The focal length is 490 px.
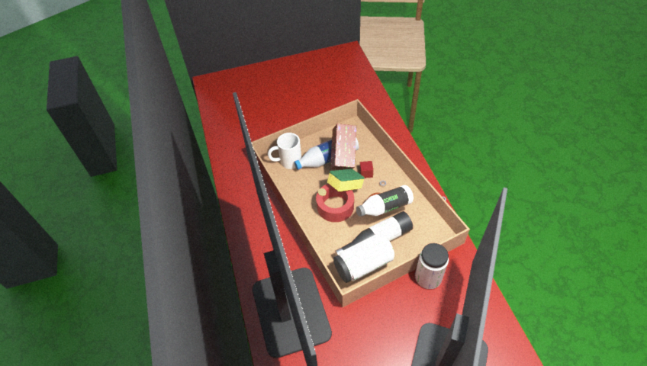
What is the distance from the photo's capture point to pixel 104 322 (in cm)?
212.1

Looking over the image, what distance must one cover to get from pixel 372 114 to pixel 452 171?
982 mm

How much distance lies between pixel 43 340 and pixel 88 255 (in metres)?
0.413

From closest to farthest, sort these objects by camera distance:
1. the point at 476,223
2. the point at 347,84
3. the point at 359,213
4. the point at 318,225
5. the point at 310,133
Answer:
the point at 359,213, the point at 318,225, the point at 310,133, the point at 347,84, the point at 476,223

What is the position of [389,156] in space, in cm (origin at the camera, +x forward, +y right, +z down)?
(160.6, 21.6, -8.6)

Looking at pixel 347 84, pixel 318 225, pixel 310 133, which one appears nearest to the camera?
pixel 318 225

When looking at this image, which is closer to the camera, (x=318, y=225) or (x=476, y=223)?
(x=318, y=225)

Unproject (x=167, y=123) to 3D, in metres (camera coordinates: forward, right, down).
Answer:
(1.328, -0.423, -0.162)

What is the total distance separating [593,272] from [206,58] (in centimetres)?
188.6

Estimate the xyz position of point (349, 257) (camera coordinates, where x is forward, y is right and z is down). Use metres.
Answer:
(1.263, 0.066, 0.191)

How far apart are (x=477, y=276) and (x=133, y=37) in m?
0.931

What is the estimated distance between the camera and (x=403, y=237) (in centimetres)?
141.7

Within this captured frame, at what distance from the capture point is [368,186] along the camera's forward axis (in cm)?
153.4

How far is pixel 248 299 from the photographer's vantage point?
1.321 metres

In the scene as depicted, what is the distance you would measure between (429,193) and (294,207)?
16.00 inches

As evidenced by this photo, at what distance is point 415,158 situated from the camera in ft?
5.254

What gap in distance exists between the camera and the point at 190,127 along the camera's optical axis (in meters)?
2.018

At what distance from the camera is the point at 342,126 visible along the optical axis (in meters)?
1.485

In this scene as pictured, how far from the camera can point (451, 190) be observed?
2.486 m

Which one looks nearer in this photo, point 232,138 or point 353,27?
point 232,138

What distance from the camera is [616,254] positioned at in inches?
87.89

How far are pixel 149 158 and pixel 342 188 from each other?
0.635m
